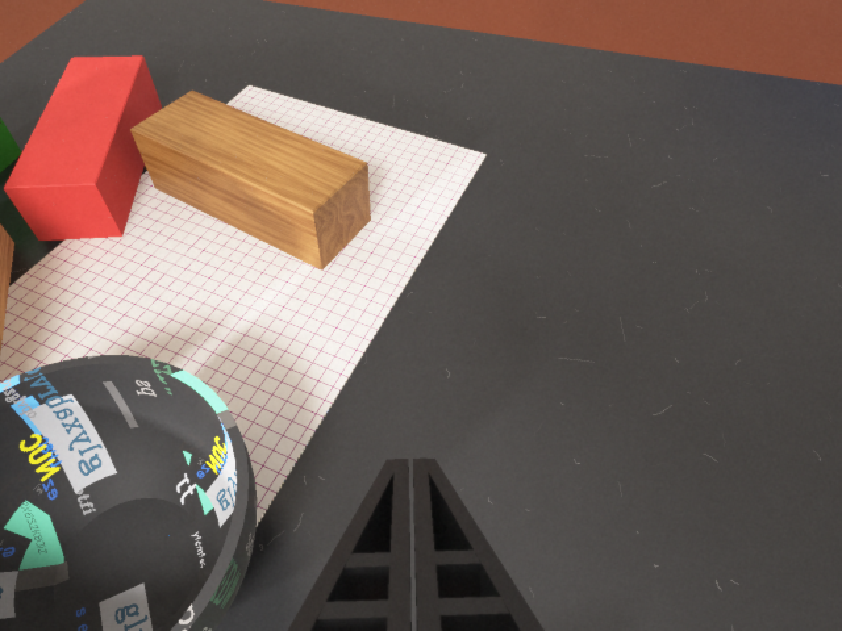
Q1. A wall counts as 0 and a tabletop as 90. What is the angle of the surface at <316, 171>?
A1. 90 deg

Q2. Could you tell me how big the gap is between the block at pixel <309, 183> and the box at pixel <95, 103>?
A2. 1.3 cm

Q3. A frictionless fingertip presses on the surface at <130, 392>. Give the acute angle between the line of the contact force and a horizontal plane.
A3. 9 deg

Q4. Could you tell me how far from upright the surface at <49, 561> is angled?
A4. 47 deg

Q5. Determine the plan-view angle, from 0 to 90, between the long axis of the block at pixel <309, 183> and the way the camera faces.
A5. 61 deg

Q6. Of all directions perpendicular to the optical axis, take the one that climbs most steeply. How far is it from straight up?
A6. 52 deg

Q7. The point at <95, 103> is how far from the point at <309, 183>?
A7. 19.1 cm

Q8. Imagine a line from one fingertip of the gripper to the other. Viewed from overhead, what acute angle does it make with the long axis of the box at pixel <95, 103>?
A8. 86 deg

